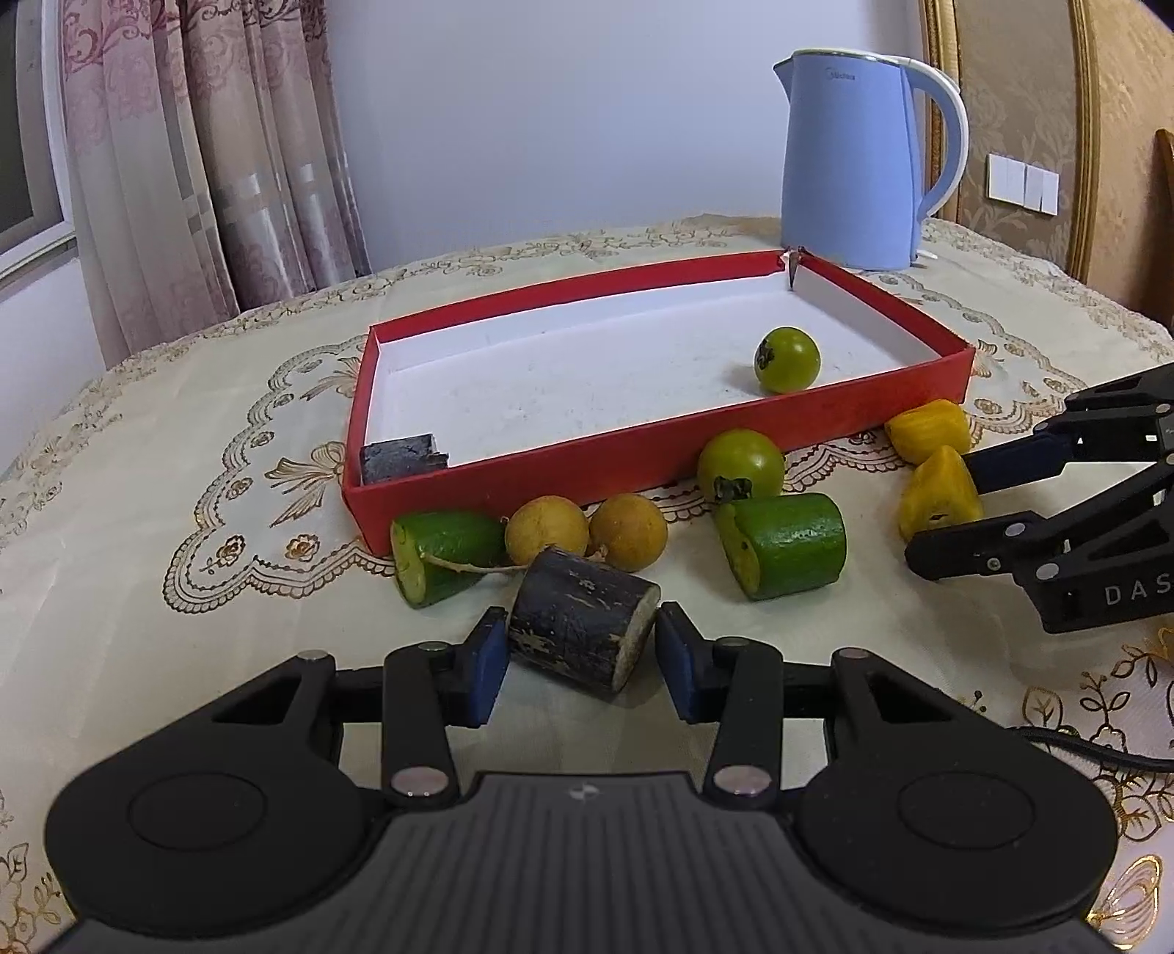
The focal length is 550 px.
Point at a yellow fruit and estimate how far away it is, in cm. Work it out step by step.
Position in the image: (629, 528)
Endpoints: (602, 504), (656, 558)
Apparent span = √((656 − 602)² + (558 − 504)²) = 76 px
True span ≈ 2.6 cm
Depth = focal length × true span / apparent span = 550 × 2.6 / 76 = 18.8 cm
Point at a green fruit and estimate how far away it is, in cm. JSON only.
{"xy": [784, 544], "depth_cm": 16.1}
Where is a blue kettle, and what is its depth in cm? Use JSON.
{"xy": [858, 203], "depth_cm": 43.4}
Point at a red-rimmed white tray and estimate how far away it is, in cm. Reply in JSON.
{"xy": [585, 389], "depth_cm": 29.2}
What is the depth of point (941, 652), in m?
0.14
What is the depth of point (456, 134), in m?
1.04
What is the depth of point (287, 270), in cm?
81.4
